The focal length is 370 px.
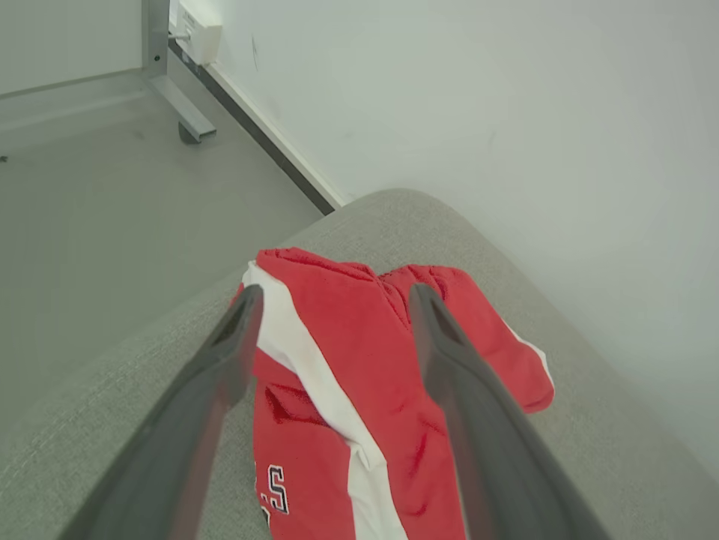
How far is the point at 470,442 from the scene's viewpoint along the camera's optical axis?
6.8 centimetres

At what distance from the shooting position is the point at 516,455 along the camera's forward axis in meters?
0.062

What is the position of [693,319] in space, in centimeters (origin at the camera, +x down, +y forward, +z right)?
(6.3, 46.4, 42.1)

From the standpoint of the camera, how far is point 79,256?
0.500 meters

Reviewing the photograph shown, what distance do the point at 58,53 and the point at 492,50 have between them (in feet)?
2.074

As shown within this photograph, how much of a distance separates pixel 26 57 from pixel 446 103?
0.613m

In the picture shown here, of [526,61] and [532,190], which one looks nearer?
[526,61]

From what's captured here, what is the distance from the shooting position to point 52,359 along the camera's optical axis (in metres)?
0.415

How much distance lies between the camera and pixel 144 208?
1.940 feet

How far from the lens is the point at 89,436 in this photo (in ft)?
0.643

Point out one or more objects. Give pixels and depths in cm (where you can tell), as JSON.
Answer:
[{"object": "grey fabric-upholstered seat", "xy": [78, 404], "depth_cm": 20.3}, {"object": "bare white wall", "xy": [526, 112], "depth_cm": 45.5}, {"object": "metal frame leg", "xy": [156, 38]}, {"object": "dark baseboard", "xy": [280, 160], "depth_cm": 68.4}, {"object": "smooth grey floor", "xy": [40, 224], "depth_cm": 50.2}, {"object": "surface-mounted white socket box", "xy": [198, 32], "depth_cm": 63.9}]

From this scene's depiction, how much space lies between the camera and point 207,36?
0.634 meters

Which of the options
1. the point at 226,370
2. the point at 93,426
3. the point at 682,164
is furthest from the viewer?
the point at 682,164

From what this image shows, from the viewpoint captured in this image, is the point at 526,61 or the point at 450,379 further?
the point at 526,61

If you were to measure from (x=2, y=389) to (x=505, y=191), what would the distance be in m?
0.682

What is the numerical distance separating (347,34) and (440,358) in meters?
0.558

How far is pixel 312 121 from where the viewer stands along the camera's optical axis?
60.8cm

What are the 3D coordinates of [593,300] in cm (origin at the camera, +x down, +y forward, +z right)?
(4.3, 51.7, 32.5)
